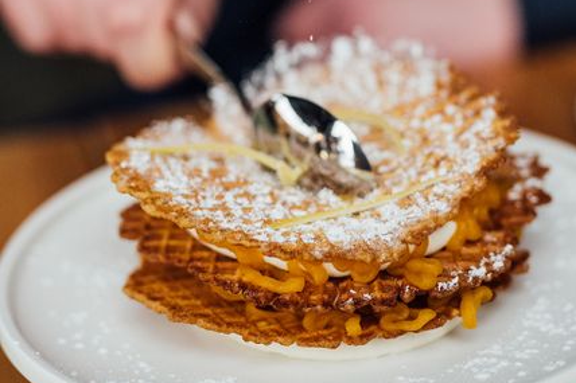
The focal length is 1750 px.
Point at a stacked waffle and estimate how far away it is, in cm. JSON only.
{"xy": [330, 234], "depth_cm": 48.7}
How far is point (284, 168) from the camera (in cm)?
53.1
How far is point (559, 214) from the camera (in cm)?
55.3
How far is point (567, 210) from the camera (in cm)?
55.5
